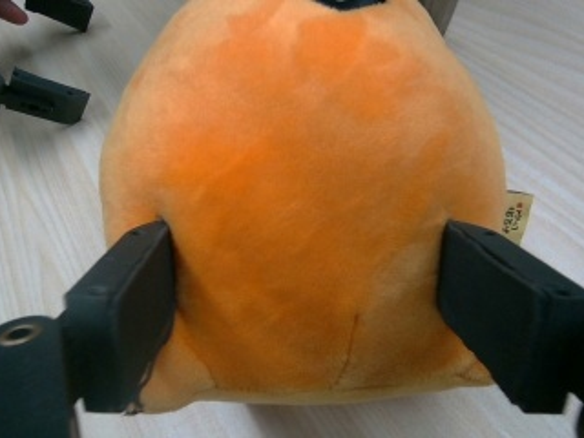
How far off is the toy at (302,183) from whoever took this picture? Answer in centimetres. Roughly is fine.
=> 8 cm
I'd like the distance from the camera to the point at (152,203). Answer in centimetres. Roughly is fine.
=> 8 cm
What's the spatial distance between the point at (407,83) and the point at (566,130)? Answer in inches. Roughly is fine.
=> 7 in
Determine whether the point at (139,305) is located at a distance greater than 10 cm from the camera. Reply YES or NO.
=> NO
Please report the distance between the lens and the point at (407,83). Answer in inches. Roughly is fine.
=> 3 in
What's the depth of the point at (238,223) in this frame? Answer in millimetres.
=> 79 mm
